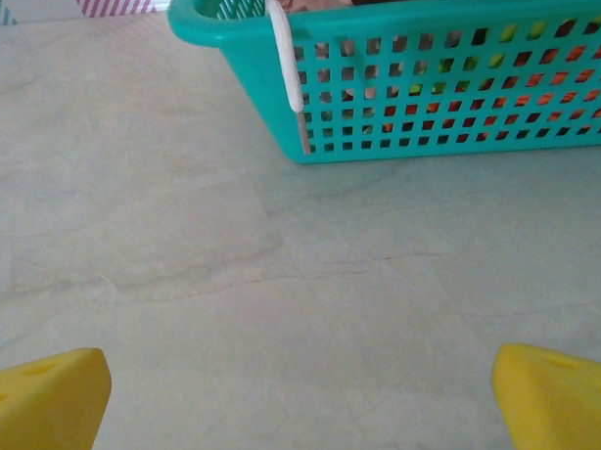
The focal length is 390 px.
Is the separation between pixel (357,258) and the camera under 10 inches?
Yes.
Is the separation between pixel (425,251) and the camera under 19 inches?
Yes.
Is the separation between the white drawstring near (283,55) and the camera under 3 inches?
No.
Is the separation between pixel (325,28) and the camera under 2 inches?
No.
